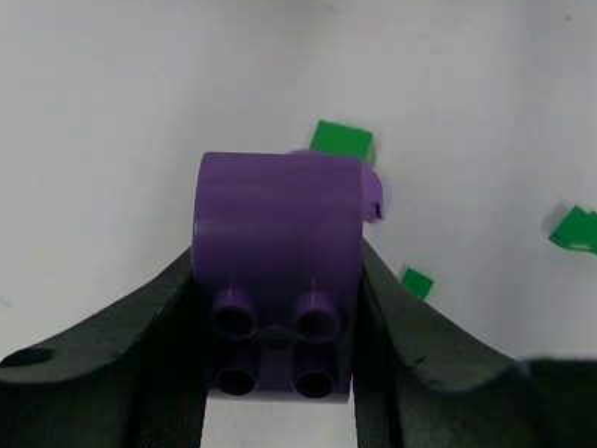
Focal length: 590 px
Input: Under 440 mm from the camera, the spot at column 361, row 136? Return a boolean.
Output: True
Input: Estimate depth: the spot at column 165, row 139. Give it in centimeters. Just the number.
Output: 37.9
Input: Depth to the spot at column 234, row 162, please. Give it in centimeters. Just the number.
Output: 11.6
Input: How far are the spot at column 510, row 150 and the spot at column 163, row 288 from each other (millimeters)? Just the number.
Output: 276
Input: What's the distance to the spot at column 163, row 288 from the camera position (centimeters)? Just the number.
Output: 10.9
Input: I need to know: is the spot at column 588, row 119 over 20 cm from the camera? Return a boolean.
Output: True
